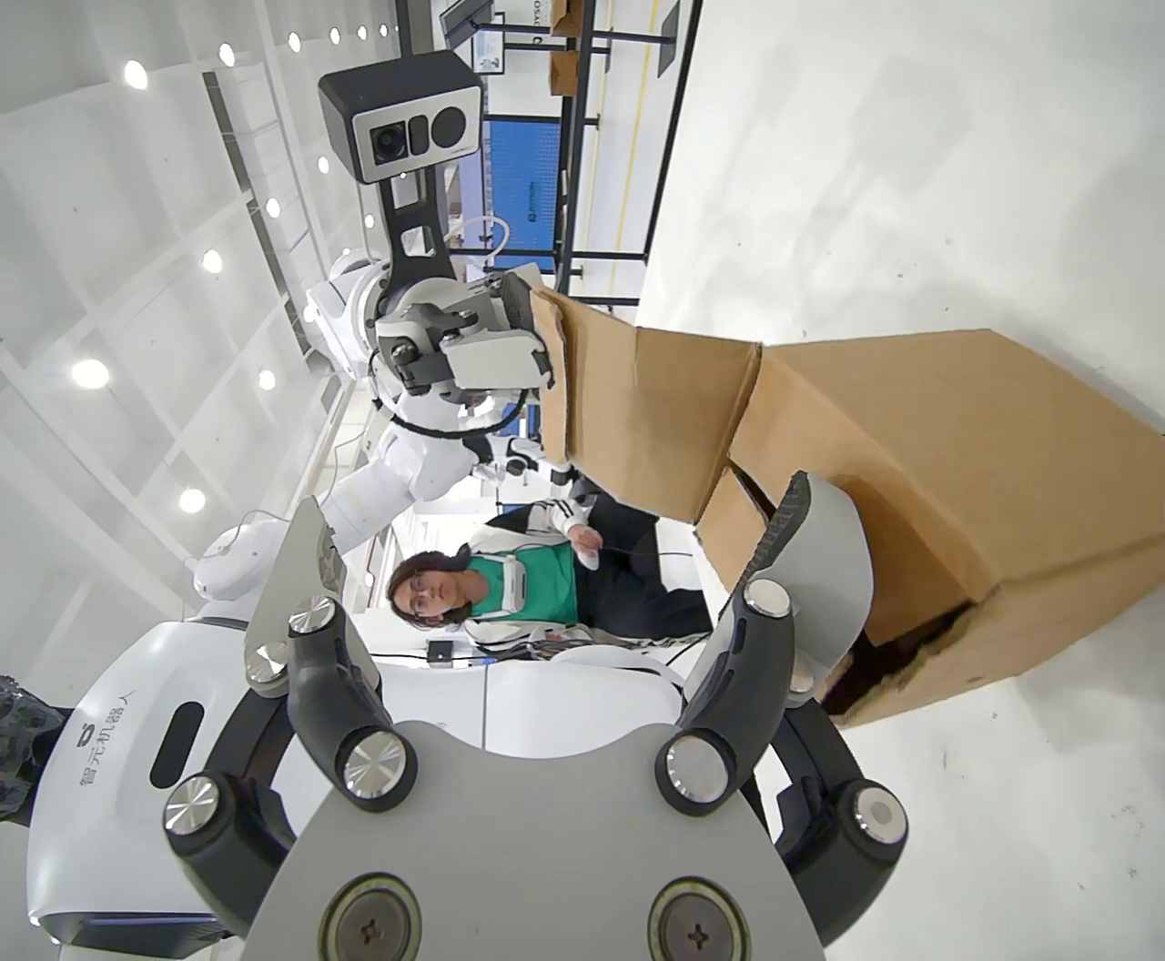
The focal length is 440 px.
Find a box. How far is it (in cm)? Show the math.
Location: (564, 61)
Endpoints: (562, 95), (564, 50)
Span in pixels = sqrt((564 - 562)**2 + (95 - 50)**2) = 45 px
Actual span ~ 9.6 cm
Depth = focal length * actual span / span in pixels = 440 * 9.6 / 45 = 93.9 cm
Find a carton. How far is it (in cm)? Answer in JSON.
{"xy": [1008, 499], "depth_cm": 7.3}
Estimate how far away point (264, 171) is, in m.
3.82
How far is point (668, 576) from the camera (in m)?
1.21
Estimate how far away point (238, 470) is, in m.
3.94
